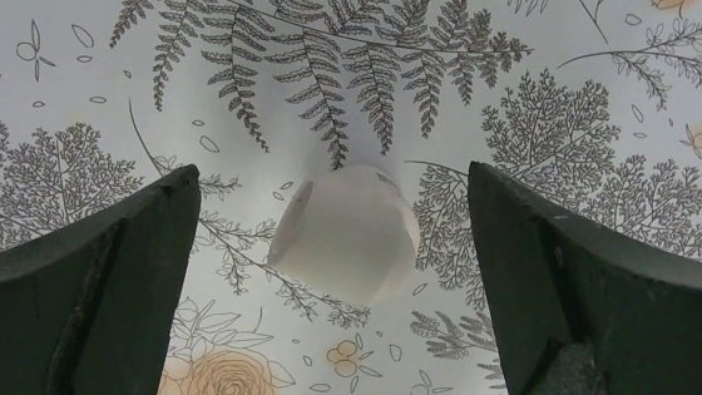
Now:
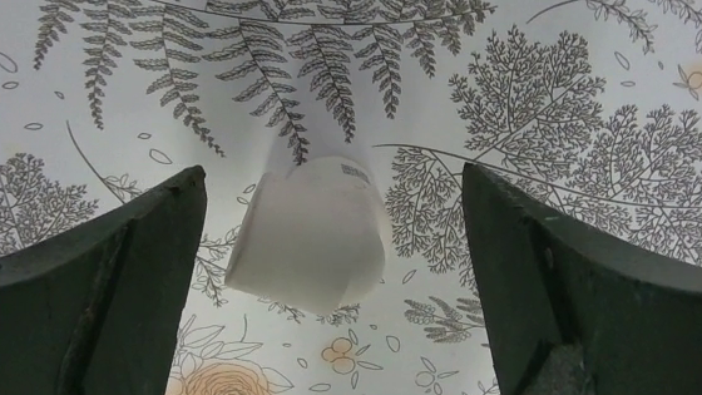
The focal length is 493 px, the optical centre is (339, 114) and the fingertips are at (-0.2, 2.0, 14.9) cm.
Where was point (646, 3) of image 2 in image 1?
[664, 64]
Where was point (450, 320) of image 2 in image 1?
[452, 336]
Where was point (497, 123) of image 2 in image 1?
[519, 155]
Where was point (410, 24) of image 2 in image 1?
[455, 54]
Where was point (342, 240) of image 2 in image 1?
[379, 236]
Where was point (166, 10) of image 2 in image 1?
[238, 11]
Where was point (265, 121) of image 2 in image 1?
[311, 124]
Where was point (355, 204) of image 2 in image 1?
[391, 207]
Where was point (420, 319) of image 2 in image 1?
[424, 332]
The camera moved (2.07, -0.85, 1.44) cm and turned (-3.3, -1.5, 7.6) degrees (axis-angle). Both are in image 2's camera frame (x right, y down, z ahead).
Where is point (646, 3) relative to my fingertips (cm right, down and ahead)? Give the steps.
Same point in image 1: (664, 64)
Lens distortion: small
Without the rotation = (664, 64) rotated by (3.3, 1.5, -7.6) degrees = (675, -11)
Shift in x = 675 - 646 = 29 px
Pixels from centre = 675 - 339 = 336 px
Depth = (focal length * move right - pixels from centre * move ahead) / shift = (493 * 2.07 - 336 * 1.44) / 29 = (1020.51 - 483.84) / 29 = 536.67 / 29 = 18.5 cm
Right of the camera ≈ 11.7 cm
Down from the camera ≈ -4.2 cm
From the fingertips = (right, down, depth) - fingertips = (11.7, -4.2, 18.5) - (-0.2, 2.0, 14.9) = (11.9, -6.2, 3.6) cm
Between the fingers? no
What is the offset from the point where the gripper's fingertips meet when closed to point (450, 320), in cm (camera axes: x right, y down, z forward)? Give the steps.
Same point in image 1: (452, 336)
Lens distortion: small
Without the rotation = (452, 336) rotated by (3.3, 1.5, -7.6) degrees = (489, 287)
Shift in x = 489 - 450 = 39 px
Pixels from centre = 489 - 339 = 150 px
Depth = (focal length * move right - pixels from centre * move ahead) / shift = (493 * 2.07 - 150 * 1.44) / 39 = (1020.51 - 216) / 39 = 804.51 / 39 = 20.6 cm
Right of the camera = (x - centre x) * depth / focal length = (450 - 339) * 20.6 / 493 = 4.6 cm
Down from the camera = (y - centre y) * depth / focal length = (320 - 114) * 20.6 / 493 = 8.6 cm
From the fingertips = (right, down, depth) - fingertips = (4.6, 8.6, 20.6) - (-0.2, 2.0, 14.9) = (4.8, 6.6, 5.7) cm
Between the fingers? no
